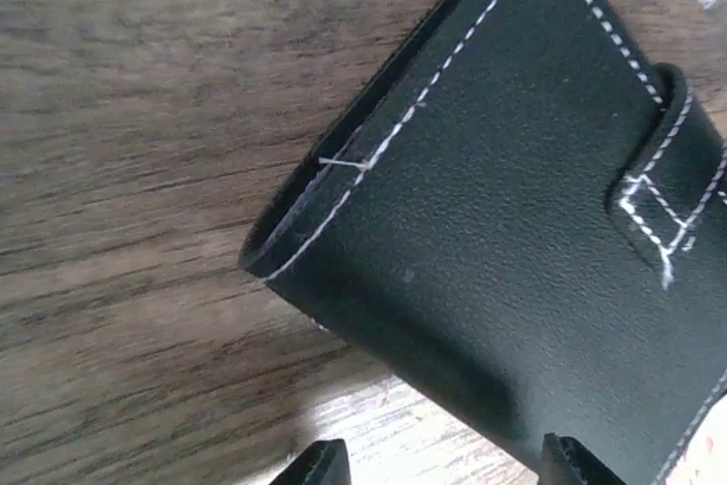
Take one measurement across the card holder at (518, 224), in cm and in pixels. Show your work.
Physical size ~ 7.1 cm
Edge pixels: (429, 396), (653, 66)
Apparent size = sqrt((653 - 429)**2 + (396 - 66)**2) = 399 px
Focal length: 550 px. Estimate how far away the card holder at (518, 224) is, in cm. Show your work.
Distance = focal length * physical size / apparent size = 550 * 7.1 / 399 = 9.8 cm
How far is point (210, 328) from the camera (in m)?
0.089
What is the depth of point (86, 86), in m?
0.074
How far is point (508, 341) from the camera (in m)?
0.094
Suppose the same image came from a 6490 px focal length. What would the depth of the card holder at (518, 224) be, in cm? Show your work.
Distance = focal length * physical size / apparent size = 6490 * 7.1 / 399 = 115.5 cm
